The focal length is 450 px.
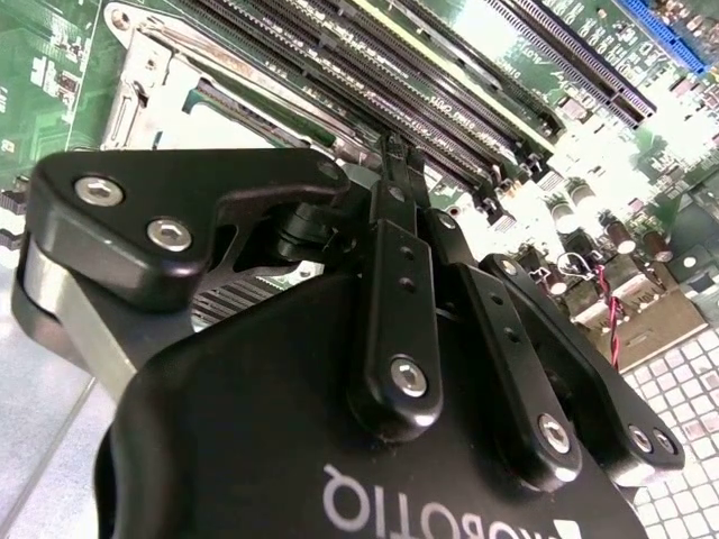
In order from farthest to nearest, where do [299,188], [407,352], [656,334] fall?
[656,334] > [299,188] > [407,352]

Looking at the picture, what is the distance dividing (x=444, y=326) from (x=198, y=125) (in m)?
0.104

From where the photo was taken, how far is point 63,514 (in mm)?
147

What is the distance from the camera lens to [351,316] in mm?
86

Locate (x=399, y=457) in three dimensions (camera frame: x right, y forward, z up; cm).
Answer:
(0.6, 6.7, -2.9)

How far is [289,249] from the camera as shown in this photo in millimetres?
114

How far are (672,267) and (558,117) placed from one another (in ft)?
0.254

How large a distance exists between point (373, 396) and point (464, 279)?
0.050m

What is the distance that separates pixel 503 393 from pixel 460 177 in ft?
0.310

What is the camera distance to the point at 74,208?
70 mm

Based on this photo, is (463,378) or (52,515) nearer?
(463,378)

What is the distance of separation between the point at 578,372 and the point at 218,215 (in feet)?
0.292

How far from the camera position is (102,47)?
0.451 feet

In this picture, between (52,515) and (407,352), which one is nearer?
(407,352)

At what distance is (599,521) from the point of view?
0.076m

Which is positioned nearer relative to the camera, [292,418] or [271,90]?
[292,418]

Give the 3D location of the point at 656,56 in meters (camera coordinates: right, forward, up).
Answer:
(0.090, 0.131, 0.063)

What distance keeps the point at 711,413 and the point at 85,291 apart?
0.585 ft

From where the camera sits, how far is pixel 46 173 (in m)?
0.072

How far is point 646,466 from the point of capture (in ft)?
0.284

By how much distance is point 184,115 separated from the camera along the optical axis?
14.3 cm

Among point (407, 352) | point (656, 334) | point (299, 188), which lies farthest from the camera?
point (656, 334)

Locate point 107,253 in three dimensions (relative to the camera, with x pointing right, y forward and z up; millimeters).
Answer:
(-40, 70, 2)
